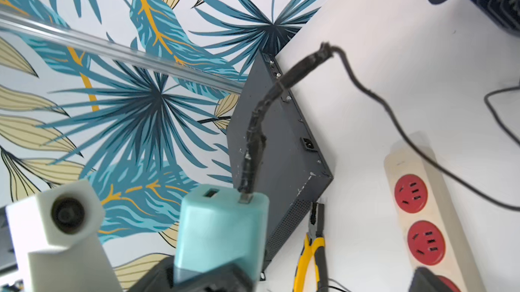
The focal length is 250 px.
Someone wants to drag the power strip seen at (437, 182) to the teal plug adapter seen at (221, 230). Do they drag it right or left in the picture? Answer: left
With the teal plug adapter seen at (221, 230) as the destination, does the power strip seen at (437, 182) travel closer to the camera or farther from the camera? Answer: closer
